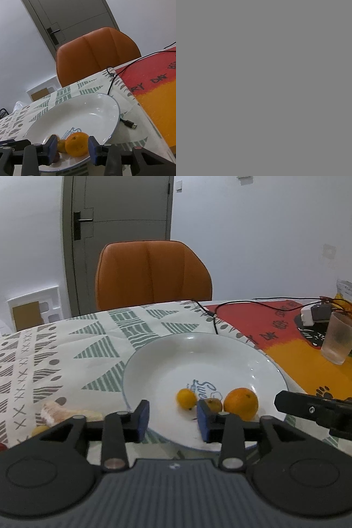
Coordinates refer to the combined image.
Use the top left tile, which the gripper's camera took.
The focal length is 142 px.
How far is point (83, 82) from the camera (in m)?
0.523
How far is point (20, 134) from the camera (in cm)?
39.1
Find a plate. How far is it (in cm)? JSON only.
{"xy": [87, 108], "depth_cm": 31.6}
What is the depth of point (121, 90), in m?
0.322
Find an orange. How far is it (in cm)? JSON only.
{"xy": [77, 144], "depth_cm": 21.0}
